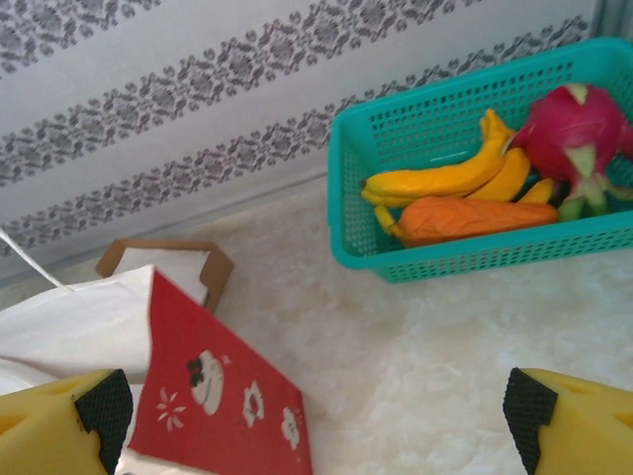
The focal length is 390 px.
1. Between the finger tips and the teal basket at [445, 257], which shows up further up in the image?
The teal basket at [445, 257].
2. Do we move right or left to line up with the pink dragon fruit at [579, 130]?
Right.
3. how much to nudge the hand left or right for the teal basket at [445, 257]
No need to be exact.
Right 0.13 meters.
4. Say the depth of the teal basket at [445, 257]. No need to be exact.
About 0.40 meters.
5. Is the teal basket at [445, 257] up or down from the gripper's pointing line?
Down.
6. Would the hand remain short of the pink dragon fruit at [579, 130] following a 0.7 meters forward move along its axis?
No.
